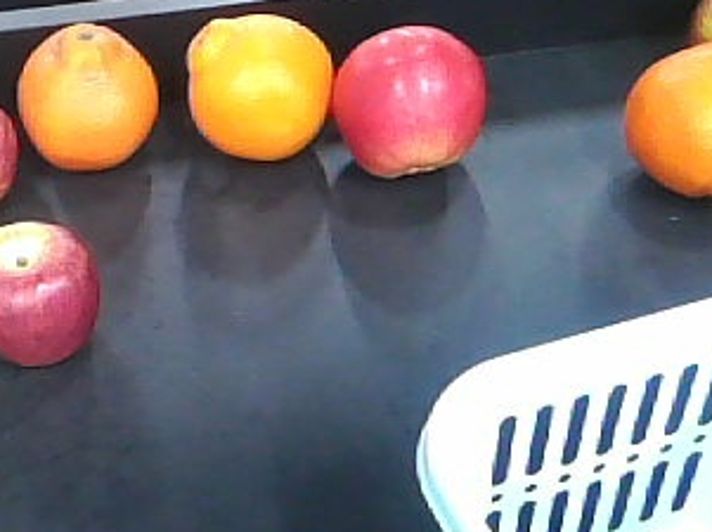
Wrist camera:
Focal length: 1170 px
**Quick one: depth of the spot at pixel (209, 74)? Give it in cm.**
73.0

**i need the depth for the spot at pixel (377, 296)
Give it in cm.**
69.7

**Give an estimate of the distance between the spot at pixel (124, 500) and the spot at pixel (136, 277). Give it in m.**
0.162

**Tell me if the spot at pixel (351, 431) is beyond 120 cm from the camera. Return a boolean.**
False

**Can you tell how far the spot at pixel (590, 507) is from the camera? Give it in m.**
0.564

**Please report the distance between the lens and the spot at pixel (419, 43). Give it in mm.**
721

